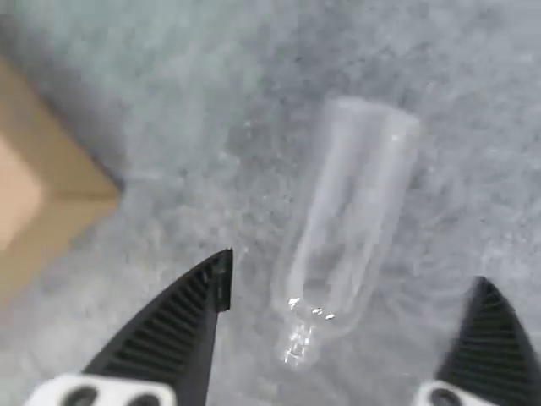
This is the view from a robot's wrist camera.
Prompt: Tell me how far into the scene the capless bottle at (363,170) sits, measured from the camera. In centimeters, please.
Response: approx. 18 cm

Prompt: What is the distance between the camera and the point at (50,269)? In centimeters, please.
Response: approx. 21 cm

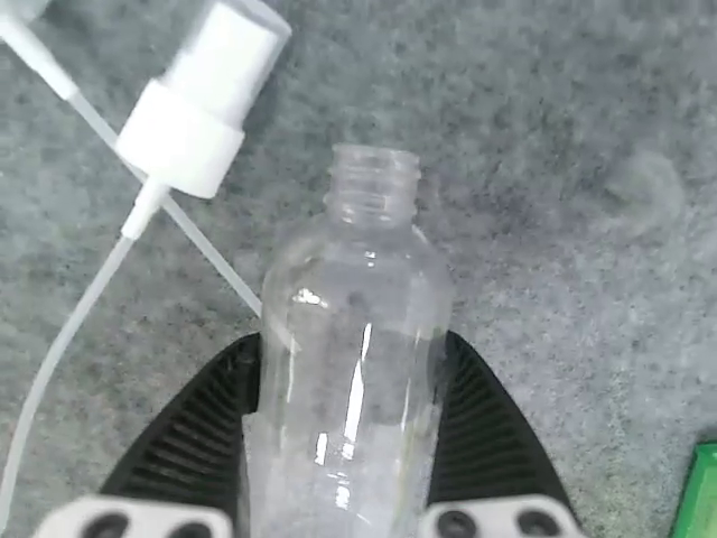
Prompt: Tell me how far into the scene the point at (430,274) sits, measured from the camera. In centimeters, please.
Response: approx. 13 cm

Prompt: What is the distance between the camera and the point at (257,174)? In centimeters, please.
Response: approx. 13 cm

